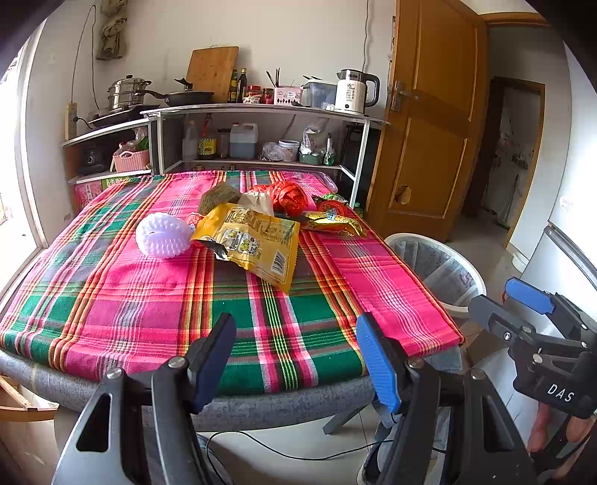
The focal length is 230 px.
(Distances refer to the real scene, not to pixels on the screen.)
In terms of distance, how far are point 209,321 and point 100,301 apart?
13.4cm

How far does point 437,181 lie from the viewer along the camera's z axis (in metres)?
1.219

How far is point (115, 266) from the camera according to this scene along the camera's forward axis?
8.91 inches

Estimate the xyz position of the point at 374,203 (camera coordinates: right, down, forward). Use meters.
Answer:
(0.463, -0.310, 1.268)

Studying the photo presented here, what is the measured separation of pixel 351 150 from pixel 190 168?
1016 millimetres

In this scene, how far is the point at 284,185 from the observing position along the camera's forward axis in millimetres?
326

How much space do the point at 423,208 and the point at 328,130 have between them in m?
0.802

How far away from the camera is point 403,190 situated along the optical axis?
1241mm

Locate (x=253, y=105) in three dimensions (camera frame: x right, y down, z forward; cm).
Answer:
(-18.1, -65.3, 82.5)

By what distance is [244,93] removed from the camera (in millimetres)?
1095

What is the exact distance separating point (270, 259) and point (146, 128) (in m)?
1.122

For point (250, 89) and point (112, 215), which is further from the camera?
point (250, 89)

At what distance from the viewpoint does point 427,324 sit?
210 millimetres

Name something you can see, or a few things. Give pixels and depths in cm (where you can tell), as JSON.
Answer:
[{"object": "yellow snack bag", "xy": [254, 239], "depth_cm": 23.8}, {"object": "plaid tablecloth", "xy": [149, 310], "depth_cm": 18.6}, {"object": "white foam net", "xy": [164, 236]}]

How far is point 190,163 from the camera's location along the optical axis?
48.78 inches

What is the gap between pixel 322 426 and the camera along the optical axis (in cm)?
51.1

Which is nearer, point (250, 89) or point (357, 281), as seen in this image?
point (357, 281)

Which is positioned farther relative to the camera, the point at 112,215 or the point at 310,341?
the point at 112,215
